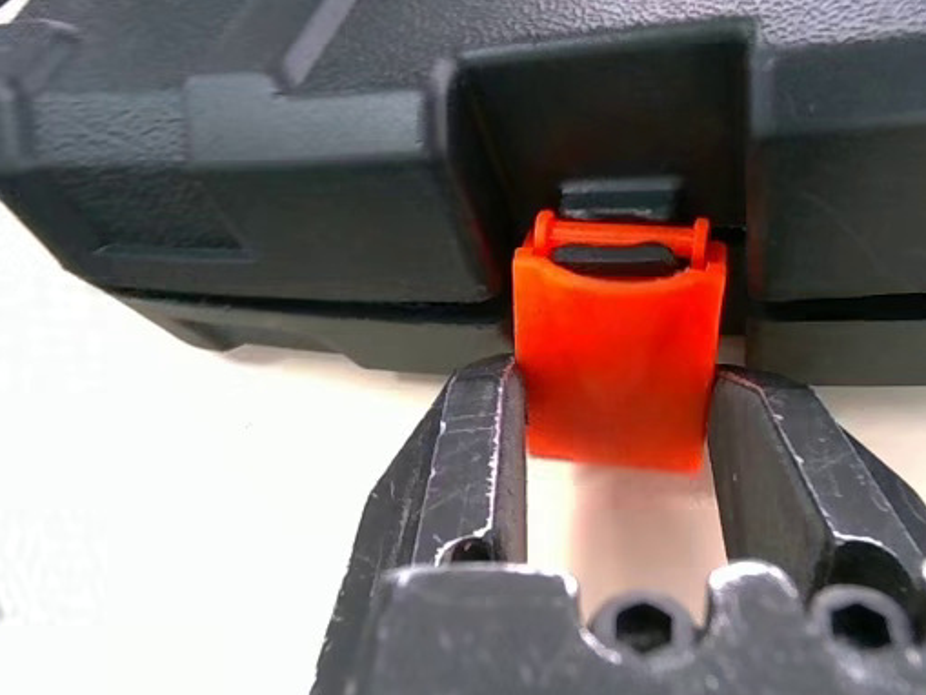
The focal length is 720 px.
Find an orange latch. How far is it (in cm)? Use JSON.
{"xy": [615, 350], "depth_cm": 9.5}
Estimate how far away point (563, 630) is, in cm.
5.1
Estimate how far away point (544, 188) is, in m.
0.095
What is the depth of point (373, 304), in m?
0.117
